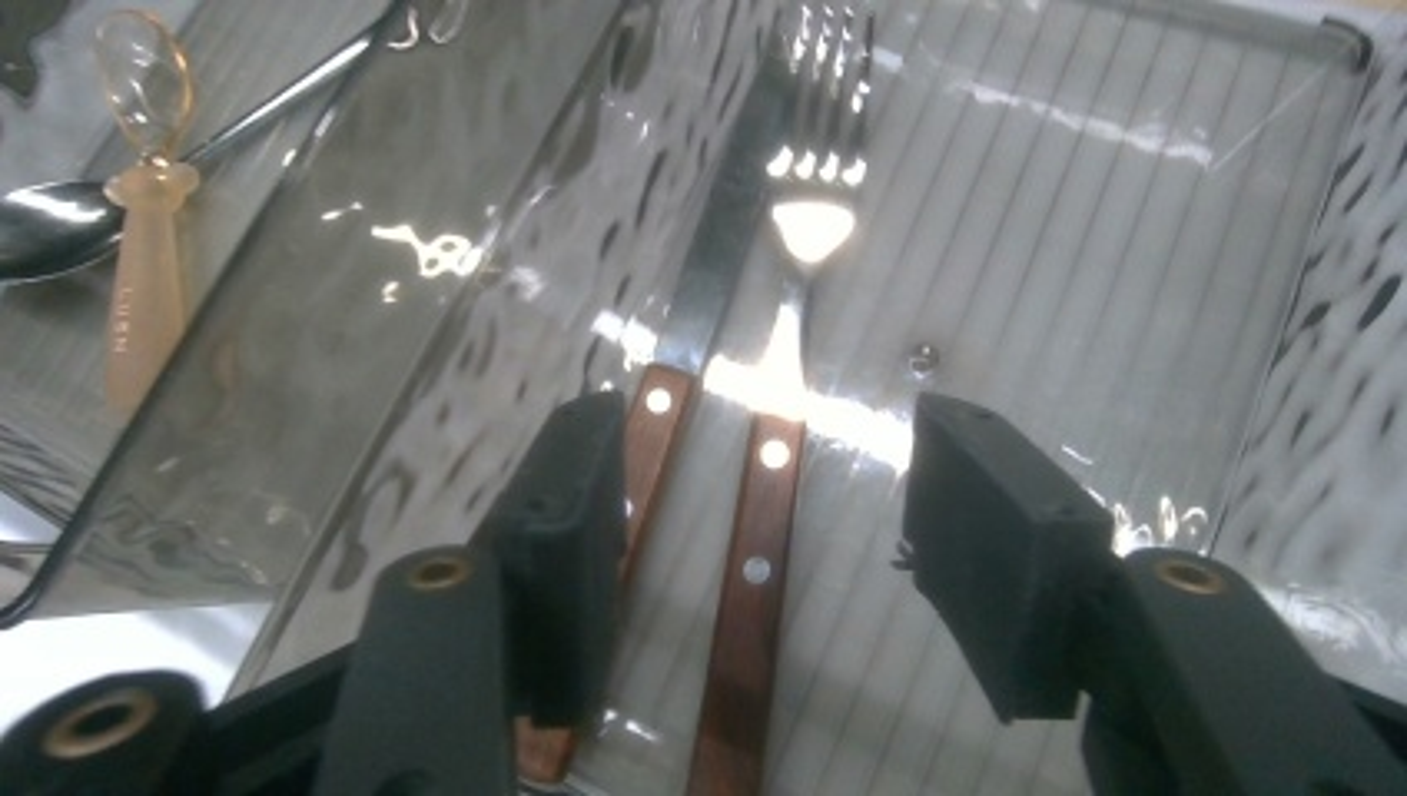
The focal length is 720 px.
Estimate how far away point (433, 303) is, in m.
0.183
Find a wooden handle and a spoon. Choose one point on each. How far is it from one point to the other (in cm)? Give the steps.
Wooden handle: at (731, 741), depth ~ 16.3 cm
Spoon: at (61, 220), depth ~ 20.4 cm
Offset in the image plane ~ 22.9 cm
Depth offset = 20.4 - 16.3 = 4.1 cm
Total distance = sqrt(offset in the image plane**2 + depth offset**2) = sqrt(22.9**2 + 4.1**2) = 23.3 cm
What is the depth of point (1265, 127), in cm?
18.5
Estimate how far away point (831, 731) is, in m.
0.165
